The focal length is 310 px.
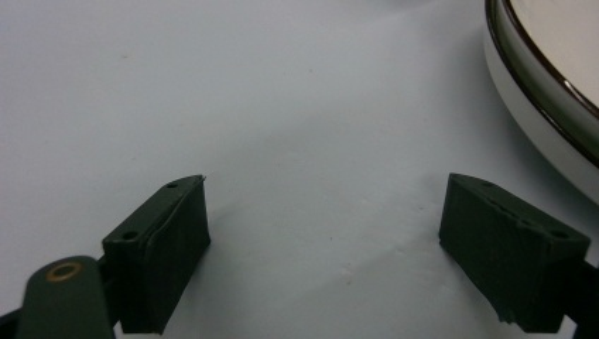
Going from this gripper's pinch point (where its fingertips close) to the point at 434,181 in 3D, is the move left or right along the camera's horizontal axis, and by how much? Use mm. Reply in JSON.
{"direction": "right", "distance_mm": 40}

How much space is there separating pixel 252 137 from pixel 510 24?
93 millimetres

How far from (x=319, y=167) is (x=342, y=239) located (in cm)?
2.9

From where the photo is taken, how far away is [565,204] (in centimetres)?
10.7

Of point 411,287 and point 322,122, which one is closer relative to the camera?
point 411,287

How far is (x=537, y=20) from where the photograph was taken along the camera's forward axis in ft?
0.418

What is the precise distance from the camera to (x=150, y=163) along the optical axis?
0.119m

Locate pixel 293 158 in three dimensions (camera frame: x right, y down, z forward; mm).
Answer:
(-3, -4, 118)

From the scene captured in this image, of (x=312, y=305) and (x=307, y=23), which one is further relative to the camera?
(x=307, y=23)

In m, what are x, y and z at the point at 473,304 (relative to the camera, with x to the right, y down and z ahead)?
(0.053, 0.041, 0.092)

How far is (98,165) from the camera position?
119 millimetres

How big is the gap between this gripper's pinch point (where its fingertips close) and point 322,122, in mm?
30

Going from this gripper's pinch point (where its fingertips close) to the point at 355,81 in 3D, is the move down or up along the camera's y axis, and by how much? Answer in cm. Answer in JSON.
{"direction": "up", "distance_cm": 4.7}

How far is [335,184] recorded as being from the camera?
0.369 ft

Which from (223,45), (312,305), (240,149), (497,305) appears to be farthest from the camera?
(223,45)

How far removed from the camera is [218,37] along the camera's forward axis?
0.154m

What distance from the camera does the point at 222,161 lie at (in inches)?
4.66

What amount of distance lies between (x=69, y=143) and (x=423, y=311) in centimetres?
14.5

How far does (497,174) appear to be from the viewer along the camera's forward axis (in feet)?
0.372

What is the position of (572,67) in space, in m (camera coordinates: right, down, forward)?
(0.111, -0.042, 0.124)

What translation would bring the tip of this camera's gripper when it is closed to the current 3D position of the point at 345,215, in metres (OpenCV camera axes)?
(0.006, 0.008, -0.007)

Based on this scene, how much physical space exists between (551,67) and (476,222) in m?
0.047

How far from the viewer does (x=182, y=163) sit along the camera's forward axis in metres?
0.119

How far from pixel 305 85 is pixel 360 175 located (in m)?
0.050

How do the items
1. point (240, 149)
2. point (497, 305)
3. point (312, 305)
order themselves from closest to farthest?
point (497, 305), point (312, 305), point (240, 149)

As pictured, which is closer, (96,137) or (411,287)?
(411,287)

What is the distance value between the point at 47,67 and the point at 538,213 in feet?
0.657
